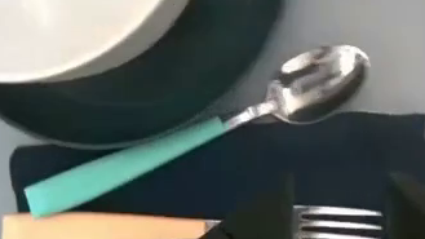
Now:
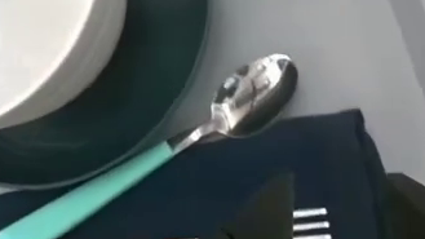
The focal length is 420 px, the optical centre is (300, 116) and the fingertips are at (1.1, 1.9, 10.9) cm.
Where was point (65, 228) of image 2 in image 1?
[100, 191]
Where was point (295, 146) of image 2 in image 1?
[355, 142]
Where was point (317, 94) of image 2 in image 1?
[382, 92]
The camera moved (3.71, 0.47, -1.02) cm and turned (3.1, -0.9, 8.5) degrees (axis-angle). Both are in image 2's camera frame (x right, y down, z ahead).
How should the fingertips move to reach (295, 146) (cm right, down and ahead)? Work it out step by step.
Match in image 1: (355, 142)
Lens distortion: small
With the camera's turn undone = (355, 142) rotated by (-3.1, 0.9, -8.5) degrees = (367, 156)
Shift in x = 367 - 295 = 72 px
Pixels from centre = 367 - 300 = 67 px
Depth = (focal length * move right - pixels from centre * move ahead) / shift = (420 * 3.71 - 67 * (-1.02)) / 72 = (1558.2 - (-68.34)) / 72 = 1626.54 / 72 = 22.6 cm
Right of the camera = (x - centre x) * depth / focal length = (295 - 300) * 22.6 / 420 = -0.3 cm
Down from the camera = (y - centre y) * depth / focal length = (146 - 116) * 22.6 / 420 = 1.6 cm
Offset = (right, down, depth) - fingertips = (-0.3, 1.6, 22.6) - (1.1, 1.9, 10.9) = (-1.4, -0.3, 11.7) cm
If I closed now, would that point be between the fingertips? no
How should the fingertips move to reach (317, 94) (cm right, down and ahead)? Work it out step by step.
Match in image 1: (382, 92)
Lens distortion: small
With the camera's turn undone = (382, 92) rotated by (-3.1, 0.9, -8.5) degrees = (386, 102)
Shift in x = 386 - 317 = 69 px
Pixels from centre = 386 - 300 = 86 px
Depth = (focal length * move right - pixels from centre * move ahead) / shift = (420 * 3.71 - 86 * (-1.02)) / 69 = (1558.2 - (-87.72)) / 69 = 1645.92 / 69 = 23.9 cm
Right of the camera = (x - centre x) * depth / focal length = (317 - 300) * 23.9 / 420 = 1.0 cm
Down from the camera = (y - centre y) * depth / focal length = (94 - 116) * 23.9 / 420 = -1.3 cm
Offset = (right, down, depth) - fingertips = (1.0, -1.3, 23.9) - (1.1, 1.9, 10.9) = (-0.1, -3.2, 13.0) cm
If I closed now, would that point be between the fingertips? no
